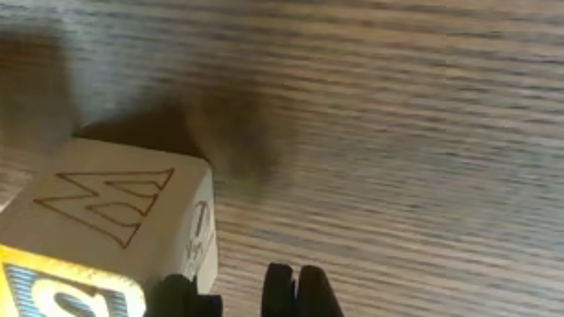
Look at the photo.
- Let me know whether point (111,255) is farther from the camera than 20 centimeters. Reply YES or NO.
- NO
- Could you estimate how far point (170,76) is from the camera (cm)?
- Roughly 10.2 centimeters from the viewpoint.
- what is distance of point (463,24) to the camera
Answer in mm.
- Somewhere near 85 millimeters.
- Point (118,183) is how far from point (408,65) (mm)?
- Just about 53 millimeters.
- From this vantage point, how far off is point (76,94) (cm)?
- It's about 10.9 centimeters away.
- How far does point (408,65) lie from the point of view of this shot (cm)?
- It's 9.1 centimeters away.
